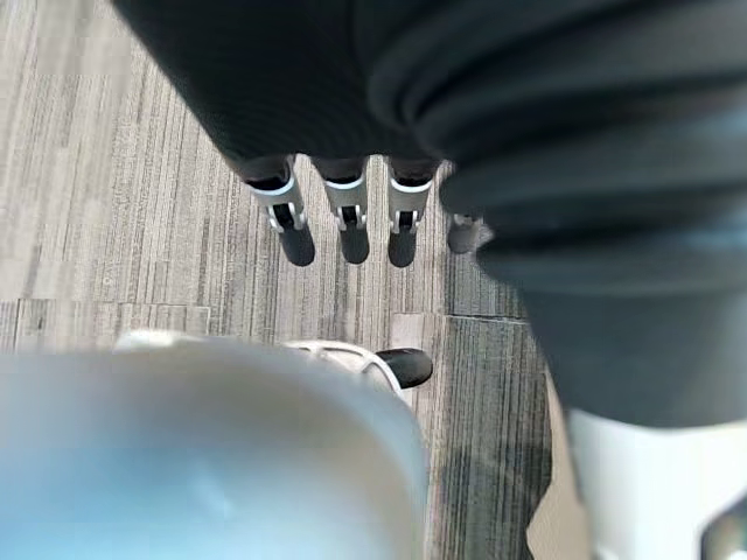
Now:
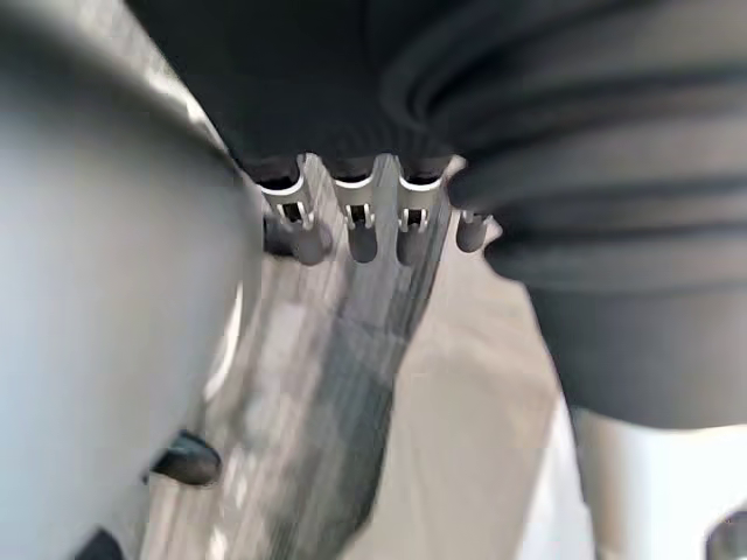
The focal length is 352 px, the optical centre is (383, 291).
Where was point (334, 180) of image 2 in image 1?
on the gripper
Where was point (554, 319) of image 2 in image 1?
on the gripper
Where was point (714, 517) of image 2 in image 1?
on the gripper
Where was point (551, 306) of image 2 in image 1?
on the gripper
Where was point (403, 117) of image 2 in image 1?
on the gripper
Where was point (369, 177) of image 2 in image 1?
on the gripper
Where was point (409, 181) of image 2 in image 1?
on the gripper
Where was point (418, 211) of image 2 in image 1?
on the gripper
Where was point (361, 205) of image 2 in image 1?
on the gripper
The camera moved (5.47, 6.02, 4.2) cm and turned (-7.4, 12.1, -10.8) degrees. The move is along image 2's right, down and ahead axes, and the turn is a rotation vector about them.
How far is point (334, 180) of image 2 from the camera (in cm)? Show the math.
Same point in image 1: it moves with the camera, so can't triangulate
Depth ≈ 13.1 cm
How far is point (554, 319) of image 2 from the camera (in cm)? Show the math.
Same point in image 1: it moves with the camera, so can't triangulate
Depth ≈ 6.7 cm
